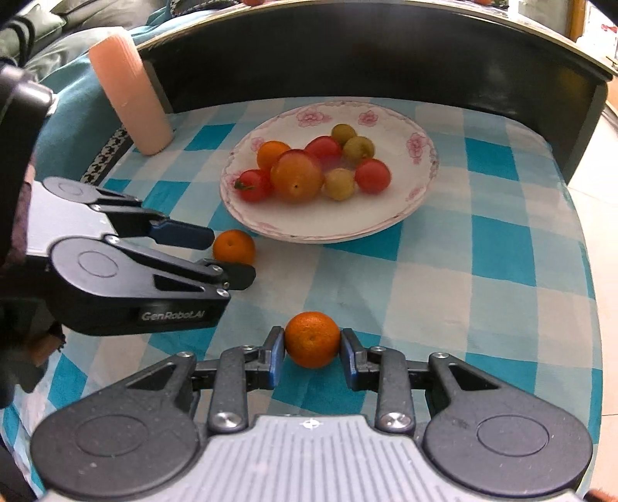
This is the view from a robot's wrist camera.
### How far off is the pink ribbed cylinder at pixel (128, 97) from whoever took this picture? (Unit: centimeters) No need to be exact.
26 centimeters

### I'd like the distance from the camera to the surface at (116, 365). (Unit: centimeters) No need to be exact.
19 centimeters

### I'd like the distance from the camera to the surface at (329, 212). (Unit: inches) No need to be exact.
9 inches

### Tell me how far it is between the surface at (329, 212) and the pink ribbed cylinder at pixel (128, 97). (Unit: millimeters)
293 millimeters

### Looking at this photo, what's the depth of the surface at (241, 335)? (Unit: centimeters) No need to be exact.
19 centimeters

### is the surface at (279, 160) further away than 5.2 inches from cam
Yes

